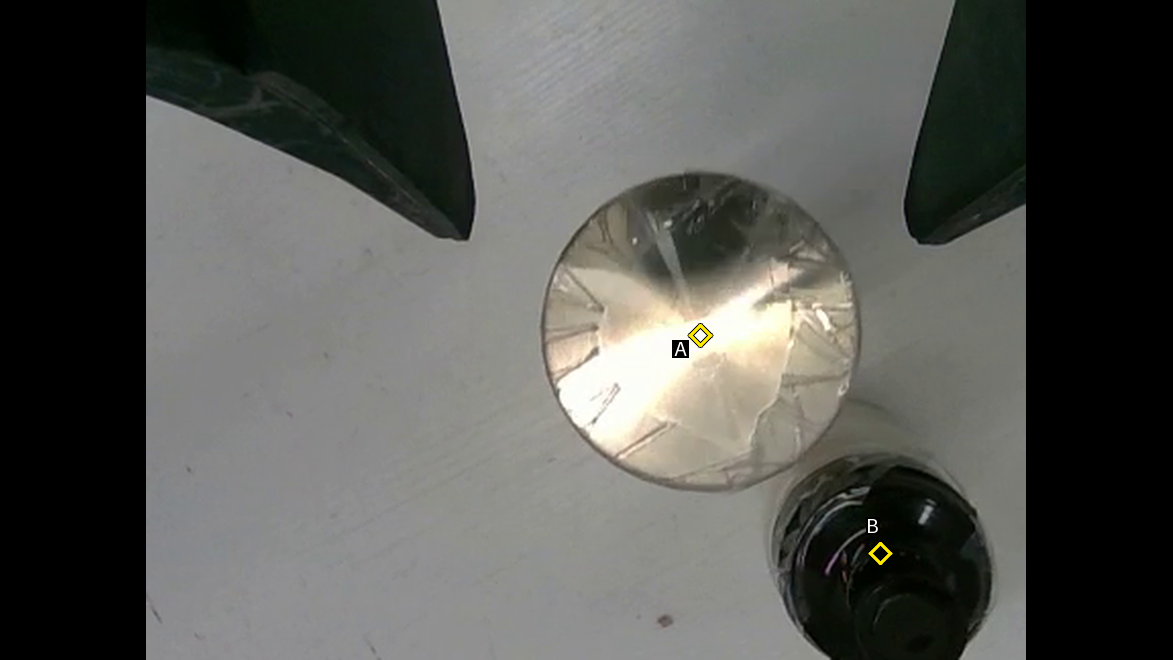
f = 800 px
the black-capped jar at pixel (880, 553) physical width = 0.06 metres.
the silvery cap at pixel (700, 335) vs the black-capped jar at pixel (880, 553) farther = The black-capped jar.
